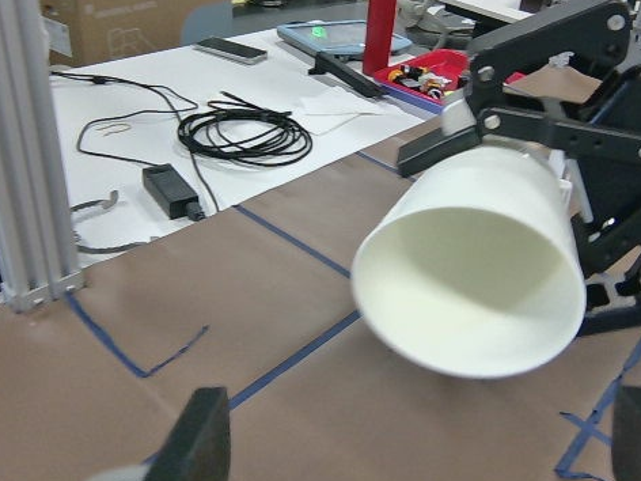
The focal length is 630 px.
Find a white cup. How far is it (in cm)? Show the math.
Position in the image: (433, 279)
Edges: (355, 295), (573, 241)
Apparent size = sqrt((573 - 355)**2 + (295 - 241)**2) = 225 px
True size ~ 9.3 cm
Distance from the camera = focal length * true size / apparent size = 630 * 9.3 / 225 = 26.0 cm
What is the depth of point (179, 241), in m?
0.61
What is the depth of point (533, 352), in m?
0.25
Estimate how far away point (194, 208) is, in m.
0.65
